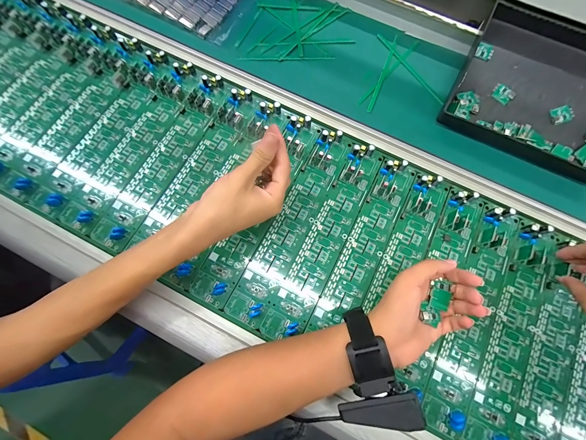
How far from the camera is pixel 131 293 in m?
0.263

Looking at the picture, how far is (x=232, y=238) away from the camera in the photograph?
0.353 meters

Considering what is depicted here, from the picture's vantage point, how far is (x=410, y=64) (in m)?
0.427

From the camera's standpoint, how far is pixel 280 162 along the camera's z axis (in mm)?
296

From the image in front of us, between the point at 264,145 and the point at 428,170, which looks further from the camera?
the point at 428,170

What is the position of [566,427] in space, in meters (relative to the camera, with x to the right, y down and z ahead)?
(0.296, 0.225, 0.305)

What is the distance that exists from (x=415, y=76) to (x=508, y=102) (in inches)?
5.05

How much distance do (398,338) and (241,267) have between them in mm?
190

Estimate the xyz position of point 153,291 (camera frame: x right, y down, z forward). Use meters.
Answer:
(-0.160, 0.082, 0.323)

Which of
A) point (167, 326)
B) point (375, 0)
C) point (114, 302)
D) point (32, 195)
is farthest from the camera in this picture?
point (375, 0)

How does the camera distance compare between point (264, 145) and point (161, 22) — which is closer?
point (264, 145)

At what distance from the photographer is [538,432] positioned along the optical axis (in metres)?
0.301

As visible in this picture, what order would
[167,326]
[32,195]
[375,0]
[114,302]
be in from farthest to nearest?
[375,0]
[32,195]
[167,326]
[114,302]

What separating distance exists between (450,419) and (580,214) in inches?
12.16

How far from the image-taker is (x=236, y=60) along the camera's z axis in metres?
0.414

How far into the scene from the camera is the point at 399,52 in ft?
1.424

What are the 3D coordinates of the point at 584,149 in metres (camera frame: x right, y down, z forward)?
(0.387, -0.093, 0.374)

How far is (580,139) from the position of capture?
14.83 inches

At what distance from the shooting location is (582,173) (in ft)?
1.190

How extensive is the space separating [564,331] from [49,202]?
64.9 centimetres

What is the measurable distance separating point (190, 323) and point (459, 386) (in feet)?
1.009

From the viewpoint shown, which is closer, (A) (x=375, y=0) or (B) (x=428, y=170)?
(B) (x=428, y=170)

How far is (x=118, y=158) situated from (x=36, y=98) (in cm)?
16.3
